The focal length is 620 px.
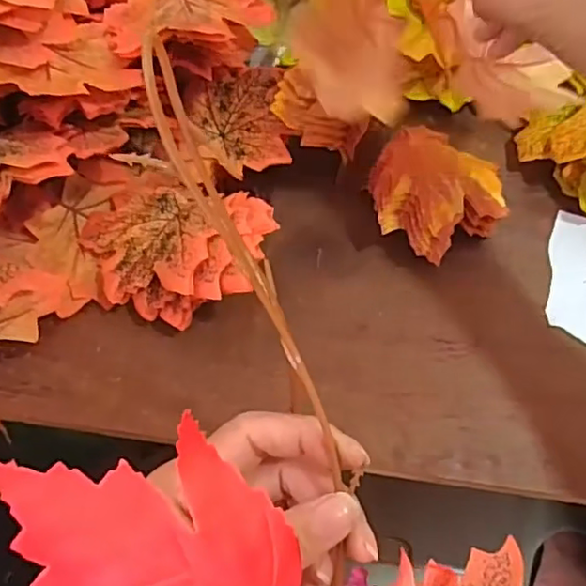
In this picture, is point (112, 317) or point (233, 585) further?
point (112, 317)

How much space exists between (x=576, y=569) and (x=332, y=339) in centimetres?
45.7

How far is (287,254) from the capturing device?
38.8 centimetres

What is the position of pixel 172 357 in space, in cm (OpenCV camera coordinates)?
(-7.0, 3.7, 36.0)

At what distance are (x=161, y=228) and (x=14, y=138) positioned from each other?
0.297ft

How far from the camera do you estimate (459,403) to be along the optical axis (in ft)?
1.146

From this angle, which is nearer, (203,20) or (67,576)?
(67,576)

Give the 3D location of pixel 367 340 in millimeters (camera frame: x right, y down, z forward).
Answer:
(44, 28, 365)

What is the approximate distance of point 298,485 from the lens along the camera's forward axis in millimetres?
237

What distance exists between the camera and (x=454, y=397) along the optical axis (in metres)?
0.351

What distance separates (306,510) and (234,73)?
290 mm

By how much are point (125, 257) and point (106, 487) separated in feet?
0.645

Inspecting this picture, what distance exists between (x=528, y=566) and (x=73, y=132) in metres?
0.668

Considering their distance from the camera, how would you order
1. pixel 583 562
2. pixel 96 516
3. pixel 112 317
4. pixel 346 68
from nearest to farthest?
pixel 96 516 → pixel 346 68 → pixel 112 317 → pixel 583 562

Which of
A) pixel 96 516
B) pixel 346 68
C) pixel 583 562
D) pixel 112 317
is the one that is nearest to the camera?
pixel 96 516

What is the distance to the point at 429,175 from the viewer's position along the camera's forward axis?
373 mm

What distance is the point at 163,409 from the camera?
1.150ft

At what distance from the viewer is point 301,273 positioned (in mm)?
383

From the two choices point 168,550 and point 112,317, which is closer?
point 168,550

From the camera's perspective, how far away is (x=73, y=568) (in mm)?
186

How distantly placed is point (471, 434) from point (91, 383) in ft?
0.701

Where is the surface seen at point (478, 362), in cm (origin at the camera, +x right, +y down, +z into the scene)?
(10.7, 4.0, 35.9)

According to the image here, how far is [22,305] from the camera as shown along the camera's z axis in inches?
13.81
